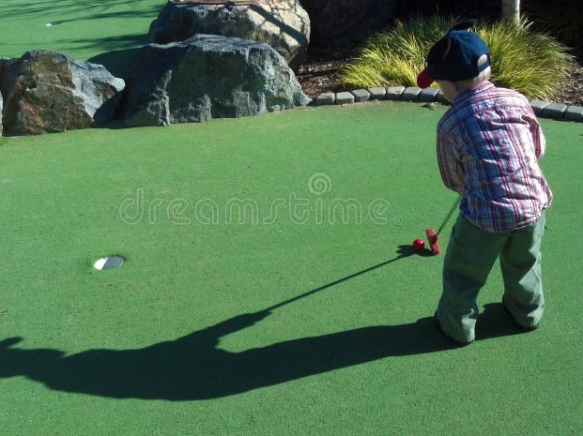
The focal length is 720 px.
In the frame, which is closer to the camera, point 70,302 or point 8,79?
point 70,302

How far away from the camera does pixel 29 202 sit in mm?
5019

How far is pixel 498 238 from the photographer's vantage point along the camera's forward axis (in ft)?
10.0

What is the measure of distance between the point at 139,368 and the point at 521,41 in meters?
5.55

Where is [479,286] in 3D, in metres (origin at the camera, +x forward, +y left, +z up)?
(3.26, -0.84, -0.30)

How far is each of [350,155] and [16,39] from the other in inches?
212

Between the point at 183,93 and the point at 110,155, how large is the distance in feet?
3.30

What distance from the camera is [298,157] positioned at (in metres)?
5.59

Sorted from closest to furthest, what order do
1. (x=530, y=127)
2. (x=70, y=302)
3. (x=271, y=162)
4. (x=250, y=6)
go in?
1. (x=530, y=127)
2. (x=70, y=302)
3. (x=271, y=162)
4. (x=250, y=6)

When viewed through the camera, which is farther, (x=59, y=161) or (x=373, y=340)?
(x=59, y=161)

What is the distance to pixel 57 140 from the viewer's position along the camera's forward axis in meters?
6.07

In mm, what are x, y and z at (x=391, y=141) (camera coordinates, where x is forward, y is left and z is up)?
(5852, -805, 624)

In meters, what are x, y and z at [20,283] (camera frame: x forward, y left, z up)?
(4.10, 1.56, -0.38)

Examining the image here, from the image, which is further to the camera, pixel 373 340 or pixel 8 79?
pixel 8 79

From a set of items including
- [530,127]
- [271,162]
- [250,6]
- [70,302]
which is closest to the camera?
[530,127]

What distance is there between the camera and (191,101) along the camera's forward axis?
6.37 metres

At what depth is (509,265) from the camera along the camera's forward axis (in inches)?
129

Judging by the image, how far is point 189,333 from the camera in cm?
364

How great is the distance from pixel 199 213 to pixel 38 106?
2291 mm

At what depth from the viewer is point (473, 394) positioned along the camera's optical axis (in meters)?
3.19

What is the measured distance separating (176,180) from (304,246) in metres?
1.35

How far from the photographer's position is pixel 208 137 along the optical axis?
19.8 feet

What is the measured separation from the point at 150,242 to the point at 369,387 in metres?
1.84
